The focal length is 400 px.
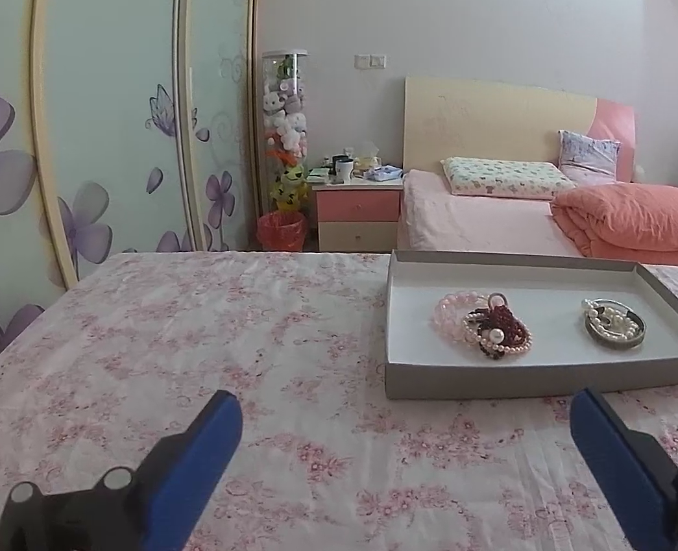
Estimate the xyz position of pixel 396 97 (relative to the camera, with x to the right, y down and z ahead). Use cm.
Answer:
(29.4, -101.6, 209.4)

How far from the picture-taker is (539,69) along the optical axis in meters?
1.90

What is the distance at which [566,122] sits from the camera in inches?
76.50

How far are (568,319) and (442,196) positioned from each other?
1504 millimetres

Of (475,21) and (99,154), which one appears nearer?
(99,154)

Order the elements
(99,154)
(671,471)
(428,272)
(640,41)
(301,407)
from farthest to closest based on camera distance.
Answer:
(640,41)
(99,154)
(428,272)
(301,407)
(671,471)

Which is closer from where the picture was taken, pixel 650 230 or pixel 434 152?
pixel 650 230

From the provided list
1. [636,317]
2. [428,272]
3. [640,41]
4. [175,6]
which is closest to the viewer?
[636,317]

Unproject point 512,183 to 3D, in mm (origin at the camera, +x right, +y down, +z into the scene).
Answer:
(819, -450, 1744)

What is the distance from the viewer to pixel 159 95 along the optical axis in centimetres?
125.4

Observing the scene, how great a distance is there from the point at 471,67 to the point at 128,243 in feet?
6.38

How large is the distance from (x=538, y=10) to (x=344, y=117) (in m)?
1.35

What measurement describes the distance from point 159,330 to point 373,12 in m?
2.18

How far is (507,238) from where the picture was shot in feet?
4.40

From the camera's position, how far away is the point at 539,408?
0.26m

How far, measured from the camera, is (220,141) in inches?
70.90

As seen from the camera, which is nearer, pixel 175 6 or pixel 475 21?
pixel 175 6

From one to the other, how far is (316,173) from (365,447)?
1.96 metres

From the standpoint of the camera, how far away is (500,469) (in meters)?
0.22

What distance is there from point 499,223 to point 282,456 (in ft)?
4.72

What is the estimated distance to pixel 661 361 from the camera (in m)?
0.24

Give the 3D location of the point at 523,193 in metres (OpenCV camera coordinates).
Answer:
(0.873, -0.402, 1.742)

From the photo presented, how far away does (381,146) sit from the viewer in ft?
7.30
